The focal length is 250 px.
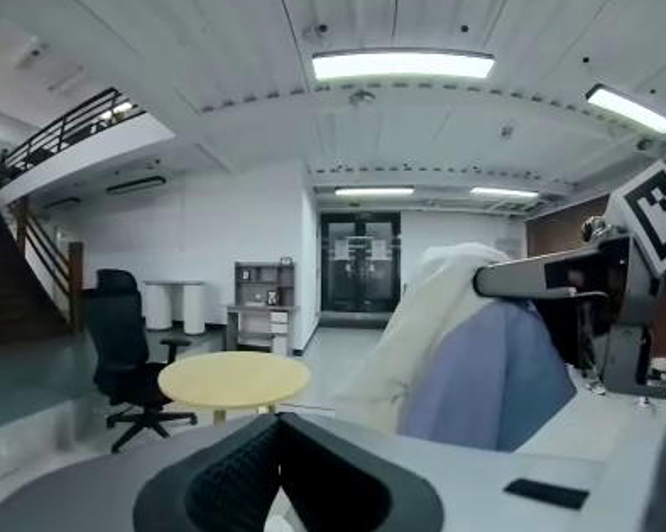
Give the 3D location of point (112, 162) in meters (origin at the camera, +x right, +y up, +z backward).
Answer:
(-2.776, 1.448, -2.450)

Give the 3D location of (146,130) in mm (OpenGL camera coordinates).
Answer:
(-2049, 1640, -2273)

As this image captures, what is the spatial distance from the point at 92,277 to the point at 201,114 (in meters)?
3.822

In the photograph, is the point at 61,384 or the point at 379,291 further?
the point at 379,291

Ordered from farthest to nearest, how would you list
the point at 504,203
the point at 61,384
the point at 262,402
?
the point at 504,203 → the point at 61,384 → the point at 262,402

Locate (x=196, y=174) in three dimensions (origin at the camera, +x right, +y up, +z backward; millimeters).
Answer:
(-2068, 1492, -3540)

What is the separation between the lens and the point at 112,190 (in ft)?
9.795

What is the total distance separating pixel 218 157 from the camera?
293.4cm

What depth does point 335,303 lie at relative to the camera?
573.9 centimetres

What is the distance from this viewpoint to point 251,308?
124.86 inches

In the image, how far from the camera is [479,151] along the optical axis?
333.1 cm

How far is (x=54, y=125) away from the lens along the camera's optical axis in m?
2.607

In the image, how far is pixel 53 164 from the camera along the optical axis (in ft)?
7.699

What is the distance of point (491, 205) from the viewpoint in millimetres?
5162

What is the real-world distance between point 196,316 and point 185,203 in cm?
183.7

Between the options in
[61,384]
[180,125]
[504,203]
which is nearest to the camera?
[61,384]

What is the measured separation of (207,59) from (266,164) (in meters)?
1.919

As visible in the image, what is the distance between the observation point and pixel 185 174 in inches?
139.68

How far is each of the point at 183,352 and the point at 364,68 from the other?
296.1cm

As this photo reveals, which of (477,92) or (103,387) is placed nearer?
(103,387)

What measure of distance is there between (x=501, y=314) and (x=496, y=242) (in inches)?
248.26

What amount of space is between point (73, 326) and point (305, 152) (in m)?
4.024
